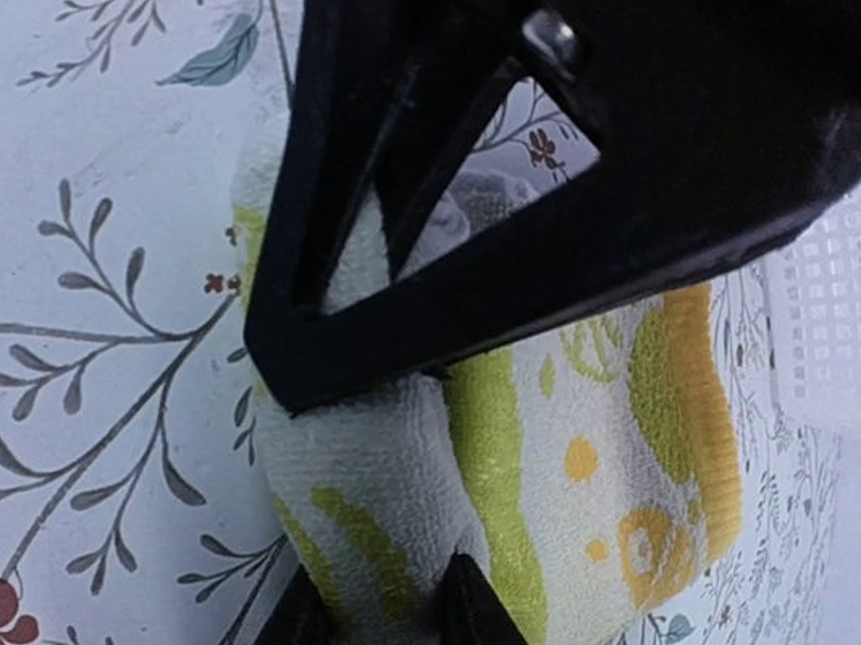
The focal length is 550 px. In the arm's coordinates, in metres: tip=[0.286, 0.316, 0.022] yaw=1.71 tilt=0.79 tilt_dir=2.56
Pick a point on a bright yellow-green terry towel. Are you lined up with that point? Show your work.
Bright yellow-green terry towel: pixel (567, 461)
Going straight down, the gripper lands at: (386, 578)
Gap right in the picture ≈ 0.053 m
Gap up in the picture ≈ 0.015 m
Picture right, in the arm's axes = (cos(yaw), sin(yaw)) = (cos(1.71), sin(1.71)) = (-0.139, 0.990)
Picture up, in the arm's axes = (-sin(yaw), cos(yaw)) = (-0.990, -0.139)
Move = gap right × picture right + gap up × picture up = 0.053 × (-0.139, 0.990) + 0.015 × (-0.990, -0.139) = (-0.022, 0.050) m
Goal = tip + move = (0.286, 0.316) + (-0.022, 0.050) = (0.264, 0.366) m
Length of the move = √((-0.022)² + 0.050²) = 0.055 m
Lined up (within 0.02 m)? 0.055 ≥ 0.02, so no
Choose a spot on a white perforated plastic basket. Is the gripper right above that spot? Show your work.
White perforated plastic basket: pixel (831, 283)
Going straight down, the gripper lands at: (386, 578)
Gap right in the picture ≈ 0.244 m
Gap up in the picture ≈ 0.067 m
Picture right, in the arm's axes = (cos(yaw), sin(yaw)) = (cos(1.71), sin(1.71)) = (-0.139, 0.990)
Picture up, in the arm's axes = (-sin(yaw), cos(yaw)) = (-0.990, -0.139)
Move = gap right × picture right + gap up × picture up = 0.244 × (-0.139, 0.990) + 0.067 × (-0.990, -0.139) = (-0.100, 0.232) m
Goal = tip + move = (0.286, 0.316) + (-0.100, 0.232) = (0.186, 0.548) m
Length of the move = √((-0.100)² + 0.232²) = 0.253 m
Lined up (within 0.02 m)? 0.253 ≥ 0.02, so no
